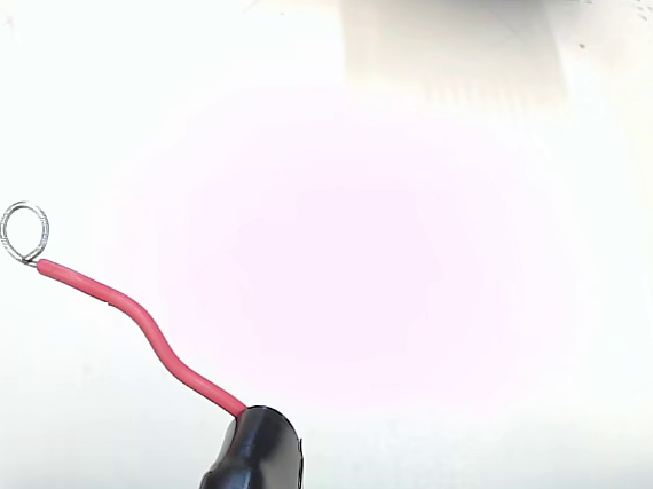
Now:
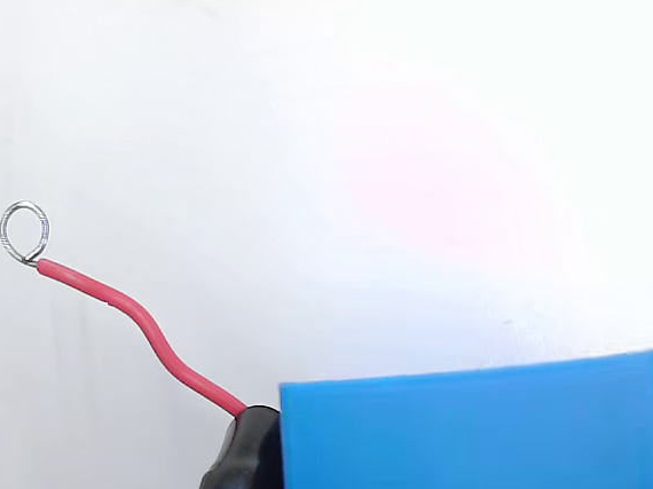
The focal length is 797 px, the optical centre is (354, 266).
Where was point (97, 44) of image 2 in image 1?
out of view
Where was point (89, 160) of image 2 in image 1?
out of view
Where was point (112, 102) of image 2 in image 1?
out of view
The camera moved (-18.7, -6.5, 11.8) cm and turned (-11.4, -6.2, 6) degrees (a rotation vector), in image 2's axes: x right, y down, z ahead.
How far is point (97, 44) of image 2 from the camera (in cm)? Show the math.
Match in image 1: out of view, so can't triangulate
Estimated depth ≈ 17.8 cm
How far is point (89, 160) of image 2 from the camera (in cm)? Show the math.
Match in image 1: out of view, so can't triangulate
Estimated depth ≈ 17.1 cm
